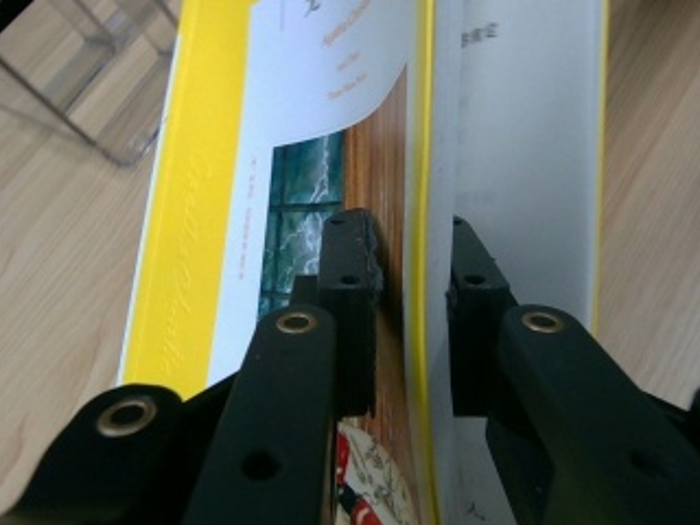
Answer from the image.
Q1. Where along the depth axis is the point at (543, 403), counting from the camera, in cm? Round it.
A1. Roughly 6 cm.

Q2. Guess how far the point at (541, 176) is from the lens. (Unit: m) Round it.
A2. About 0.10 m from the camera.

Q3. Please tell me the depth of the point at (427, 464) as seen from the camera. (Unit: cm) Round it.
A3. Somewhere near 9 cm.

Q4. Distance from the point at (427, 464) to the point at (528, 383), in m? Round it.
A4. It's about 0.03 m.

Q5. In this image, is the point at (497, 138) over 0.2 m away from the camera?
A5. No

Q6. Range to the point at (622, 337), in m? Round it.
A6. I'd say 0.15 m.

